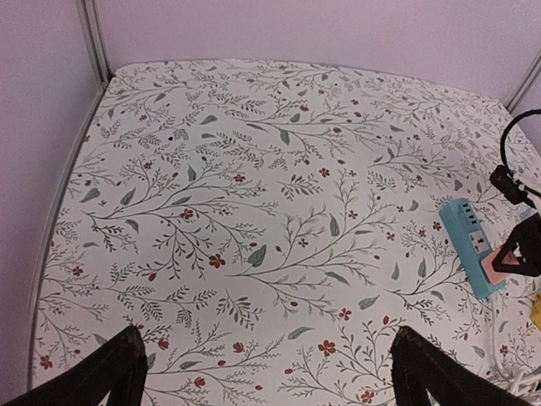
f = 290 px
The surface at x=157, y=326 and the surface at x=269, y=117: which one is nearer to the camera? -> the surface at x=157, y=326
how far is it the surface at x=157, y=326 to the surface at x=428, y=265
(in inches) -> 14.1 in
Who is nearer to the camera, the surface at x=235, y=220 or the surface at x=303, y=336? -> the surface at x=303, y=336
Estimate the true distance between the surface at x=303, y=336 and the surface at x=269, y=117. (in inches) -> 13.8 in
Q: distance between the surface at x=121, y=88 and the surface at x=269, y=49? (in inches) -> 12.7 in
